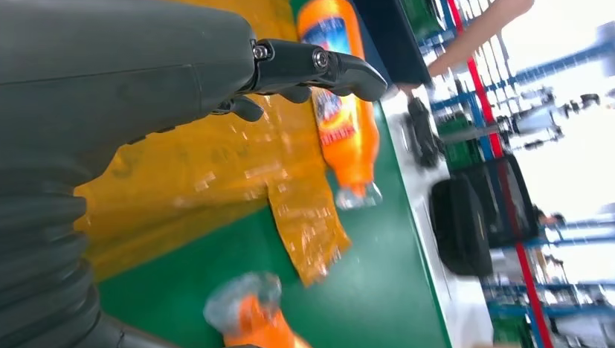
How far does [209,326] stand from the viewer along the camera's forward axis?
26.0 cm

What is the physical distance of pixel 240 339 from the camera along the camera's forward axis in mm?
244

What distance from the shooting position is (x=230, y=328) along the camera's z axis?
247mm

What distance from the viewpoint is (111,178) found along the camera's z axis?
0.215 m
